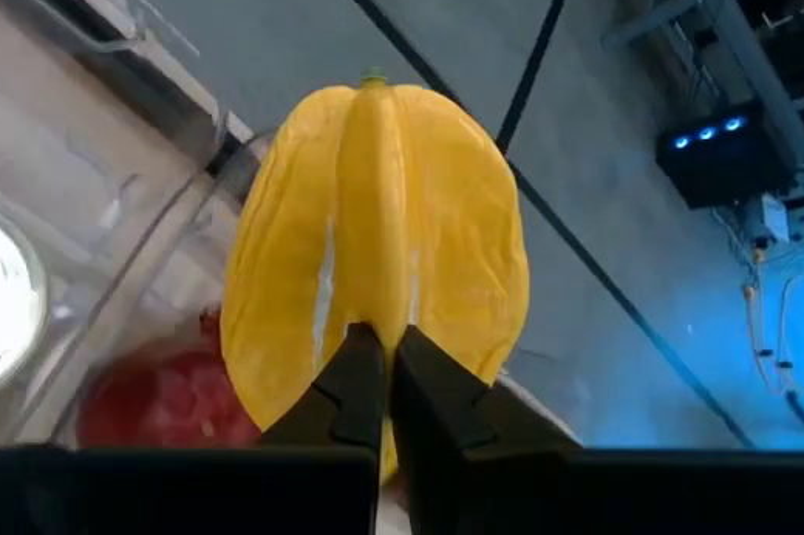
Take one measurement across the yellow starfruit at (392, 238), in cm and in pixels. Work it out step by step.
Actual span ≈ 7.5 cm
Edge pixels: (228, 271), (519, 213)
Span in the image = √((519 - 228)² + (271 - 213)²) = 297 px
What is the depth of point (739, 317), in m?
3.15
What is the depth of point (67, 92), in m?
0.26
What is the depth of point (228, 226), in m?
0.30
